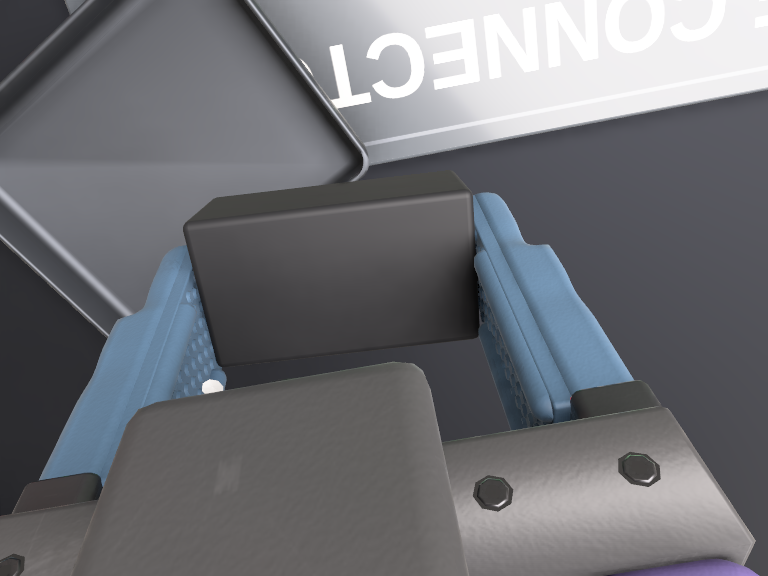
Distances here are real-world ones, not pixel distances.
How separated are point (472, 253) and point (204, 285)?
66 millimetres

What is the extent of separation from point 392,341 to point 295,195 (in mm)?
46

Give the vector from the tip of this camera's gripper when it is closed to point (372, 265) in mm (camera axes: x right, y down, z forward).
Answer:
(10, 2, -23)

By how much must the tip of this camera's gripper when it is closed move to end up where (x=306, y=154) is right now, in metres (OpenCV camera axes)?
(-0.030, -0.066, 0.146)

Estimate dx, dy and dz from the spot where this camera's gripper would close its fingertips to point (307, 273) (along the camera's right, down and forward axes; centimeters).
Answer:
(-0.6, 0.4, -2.2)

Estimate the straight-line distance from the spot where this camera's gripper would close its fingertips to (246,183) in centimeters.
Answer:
17.1

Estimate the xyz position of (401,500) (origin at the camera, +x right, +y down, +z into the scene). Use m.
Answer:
(0.001, 0.017, 0.044)

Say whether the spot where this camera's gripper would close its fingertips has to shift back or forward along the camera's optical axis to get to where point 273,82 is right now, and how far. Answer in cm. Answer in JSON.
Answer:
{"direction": "forward", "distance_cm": 13.2}

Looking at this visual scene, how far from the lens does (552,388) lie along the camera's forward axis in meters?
0.091

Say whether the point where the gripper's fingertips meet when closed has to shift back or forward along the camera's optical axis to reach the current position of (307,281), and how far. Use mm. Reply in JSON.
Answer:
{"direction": "back", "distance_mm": 22}

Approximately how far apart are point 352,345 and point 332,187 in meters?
0.043

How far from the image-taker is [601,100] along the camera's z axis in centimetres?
30.4

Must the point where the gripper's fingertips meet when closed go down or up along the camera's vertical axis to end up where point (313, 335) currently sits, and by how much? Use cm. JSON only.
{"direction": "down", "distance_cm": 2.0}

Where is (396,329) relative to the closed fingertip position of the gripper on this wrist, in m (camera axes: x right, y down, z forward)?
(0.016, 0.018, -0.016)

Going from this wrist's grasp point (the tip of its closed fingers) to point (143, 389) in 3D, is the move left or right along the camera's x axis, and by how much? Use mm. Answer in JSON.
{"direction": "left", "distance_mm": 34}

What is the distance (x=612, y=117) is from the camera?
1.009 feet

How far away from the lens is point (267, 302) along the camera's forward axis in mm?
138

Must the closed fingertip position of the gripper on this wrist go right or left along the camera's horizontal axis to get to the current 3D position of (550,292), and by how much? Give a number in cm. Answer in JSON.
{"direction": "right", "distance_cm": 4.6}

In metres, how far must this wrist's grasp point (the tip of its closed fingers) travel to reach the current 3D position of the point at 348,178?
0.144

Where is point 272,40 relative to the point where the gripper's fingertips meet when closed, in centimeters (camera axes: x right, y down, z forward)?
(-4.5, -11.9, 12.3)
